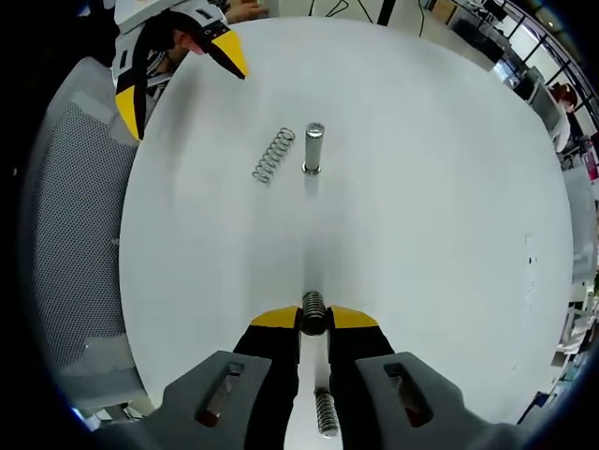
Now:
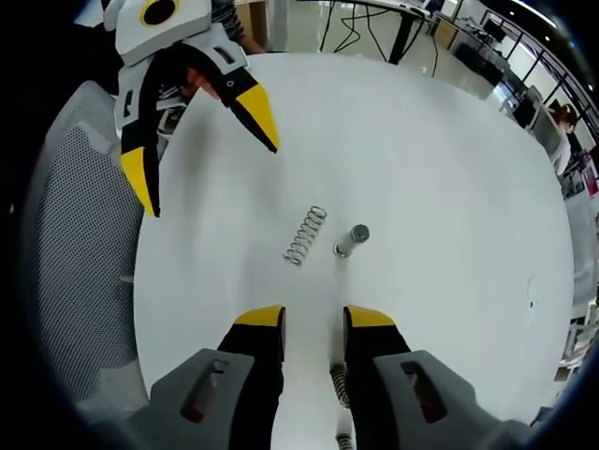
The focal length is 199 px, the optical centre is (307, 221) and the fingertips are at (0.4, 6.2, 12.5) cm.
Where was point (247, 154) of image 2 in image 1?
[227, 97]
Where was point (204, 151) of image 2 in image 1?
[190, 102]
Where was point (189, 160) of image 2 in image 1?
[176, 110]
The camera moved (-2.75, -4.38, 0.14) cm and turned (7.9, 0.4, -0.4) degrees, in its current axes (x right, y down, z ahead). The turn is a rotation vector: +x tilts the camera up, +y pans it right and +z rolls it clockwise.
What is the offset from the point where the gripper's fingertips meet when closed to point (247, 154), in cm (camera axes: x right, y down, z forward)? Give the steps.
Match in image 1: (227, 97)
Lens distortion: too large to triangulate
Estimated depth: about 20.2 cm
Right of the camera: about -6.5 cm
Down from the camera: about -7.4 cm
From the fingertips = (right, down, depth) - fingertips = (-6.5, -7.4, 20.2) - (0.4, 6.2, 12.5) = (-6.9, -13.6, 7.7) cm
Between the fingers? no
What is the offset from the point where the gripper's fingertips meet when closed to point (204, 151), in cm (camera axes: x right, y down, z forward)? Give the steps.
Match in image 1: (190, 102)
Lens distortion: too large to triangulate
Estimated depth: about 20.4 cm
Right of the camera: about -12.2 cm
Down from the camera: about -8.4 cm
From the fingertips = (right, down, depth) - fingertips = (-12.2, -8.4, 20.4) - (0.4, 6.2, 12.5) = (-12.6, -14.6, 7.9) cm
Between the fingers? no
